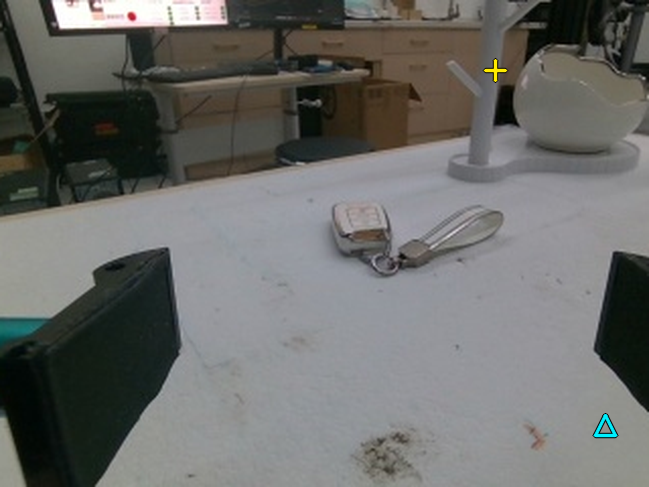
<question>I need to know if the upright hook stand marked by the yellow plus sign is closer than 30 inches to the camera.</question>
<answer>yep</answer>
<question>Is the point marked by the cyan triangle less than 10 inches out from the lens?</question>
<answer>yep</answer>
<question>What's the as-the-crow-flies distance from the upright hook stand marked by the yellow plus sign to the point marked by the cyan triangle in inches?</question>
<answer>13.5</answer>
